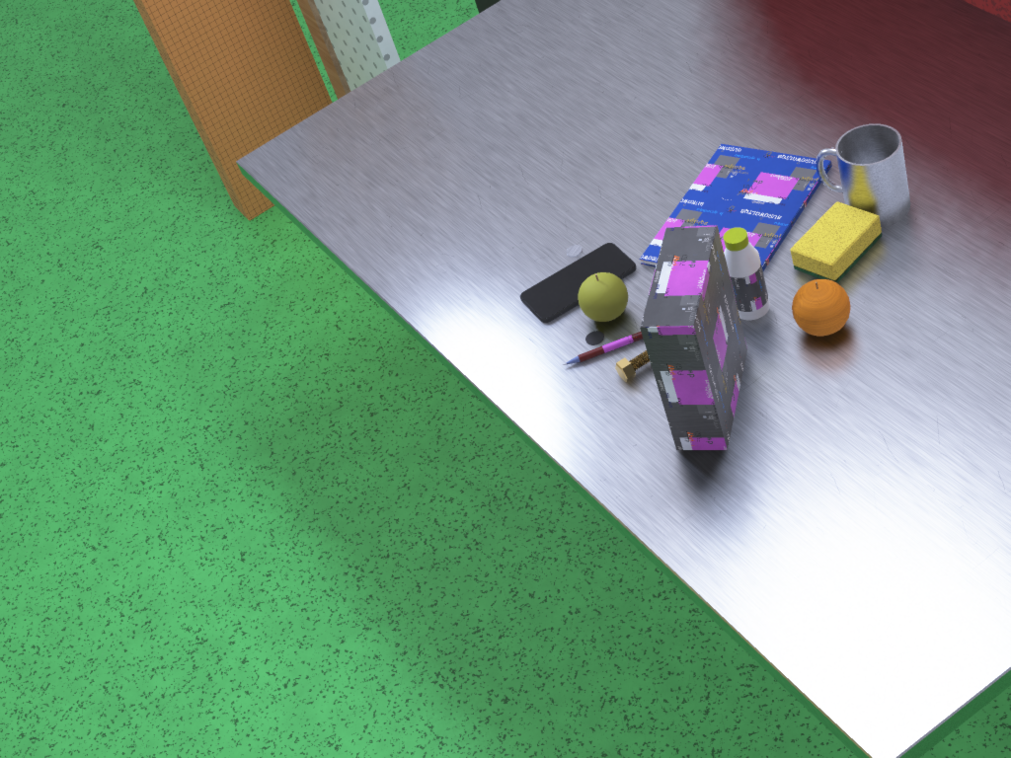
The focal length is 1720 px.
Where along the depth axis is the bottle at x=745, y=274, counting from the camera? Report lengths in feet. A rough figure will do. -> 7 feet
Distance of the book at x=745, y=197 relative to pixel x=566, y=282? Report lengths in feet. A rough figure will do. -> 1 foot
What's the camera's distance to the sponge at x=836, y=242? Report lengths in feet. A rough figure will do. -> 7 feet
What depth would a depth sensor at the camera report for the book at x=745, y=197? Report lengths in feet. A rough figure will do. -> 8 feet
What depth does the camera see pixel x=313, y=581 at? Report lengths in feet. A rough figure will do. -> 10 feet
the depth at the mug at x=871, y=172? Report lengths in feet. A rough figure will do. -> 7 feet
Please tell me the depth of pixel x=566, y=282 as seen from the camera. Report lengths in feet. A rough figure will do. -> 8 feet
